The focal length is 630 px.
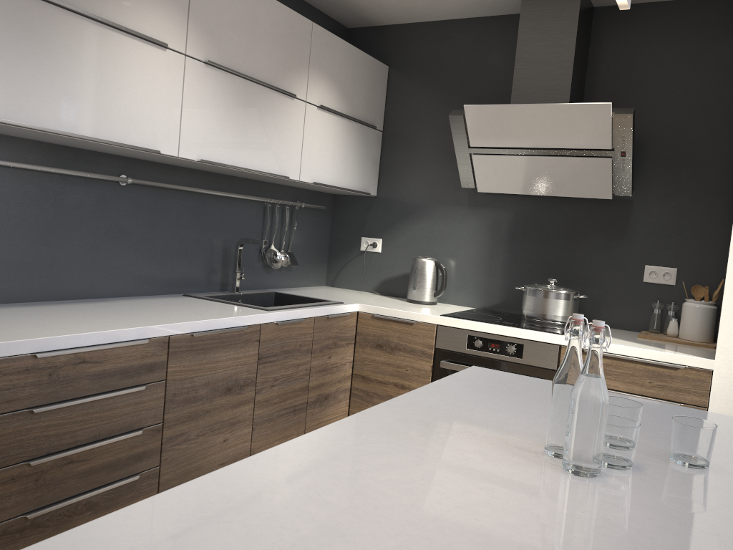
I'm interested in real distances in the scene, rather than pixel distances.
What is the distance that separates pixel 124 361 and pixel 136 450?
1.07 ft

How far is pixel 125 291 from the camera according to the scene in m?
2.75

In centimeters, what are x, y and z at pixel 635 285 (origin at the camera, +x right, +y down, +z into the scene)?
(137, 5, 323)

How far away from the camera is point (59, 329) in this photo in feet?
6.34

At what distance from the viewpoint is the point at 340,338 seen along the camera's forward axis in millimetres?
3210

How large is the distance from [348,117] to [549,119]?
1.10m

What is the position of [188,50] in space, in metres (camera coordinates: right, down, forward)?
(-0.70, -0.88, 2.49)

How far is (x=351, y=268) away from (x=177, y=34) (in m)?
1.94

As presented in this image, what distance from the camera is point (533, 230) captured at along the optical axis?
348cm

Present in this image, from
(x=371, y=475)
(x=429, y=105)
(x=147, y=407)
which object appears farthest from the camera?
(x=429, y=105)

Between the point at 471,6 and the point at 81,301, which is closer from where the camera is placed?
the point at 81,301

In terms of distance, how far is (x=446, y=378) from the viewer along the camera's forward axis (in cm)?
175

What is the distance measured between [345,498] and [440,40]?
332cm

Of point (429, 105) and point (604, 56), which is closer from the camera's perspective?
point (604, 56)

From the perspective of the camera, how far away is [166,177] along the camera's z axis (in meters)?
2.88

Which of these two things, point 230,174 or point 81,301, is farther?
point 230,174

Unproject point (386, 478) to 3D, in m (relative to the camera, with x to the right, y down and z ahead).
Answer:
(0.03, 0.32, 1.00)

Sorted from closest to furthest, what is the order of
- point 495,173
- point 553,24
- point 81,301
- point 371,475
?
1. point 371,475
2. point 81,301
3. point 553,24
4. point 495,173

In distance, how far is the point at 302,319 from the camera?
2.89 metres

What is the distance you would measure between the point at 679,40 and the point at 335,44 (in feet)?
5.64

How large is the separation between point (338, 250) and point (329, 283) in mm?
229

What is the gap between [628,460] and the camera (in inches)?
44.7

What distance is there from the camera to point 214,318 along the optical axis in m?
2.41
